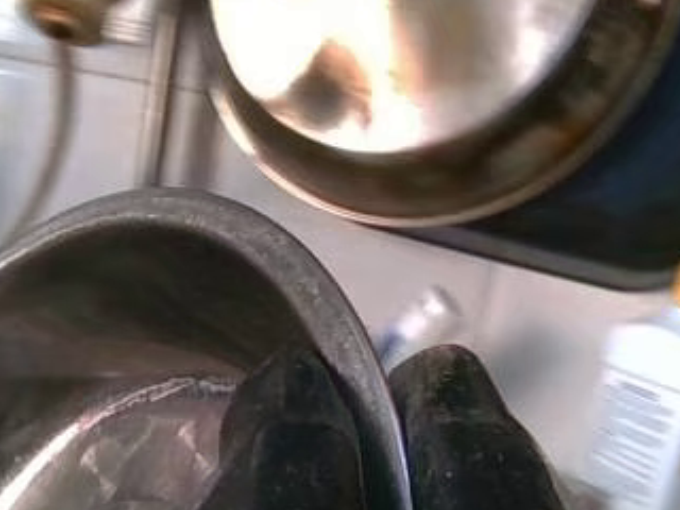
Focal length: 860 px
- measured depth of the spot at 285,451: 2.8 inches
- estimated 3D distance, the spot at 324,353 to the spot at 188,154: 18.1 inches
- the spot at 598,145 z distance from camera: 18.0 inches
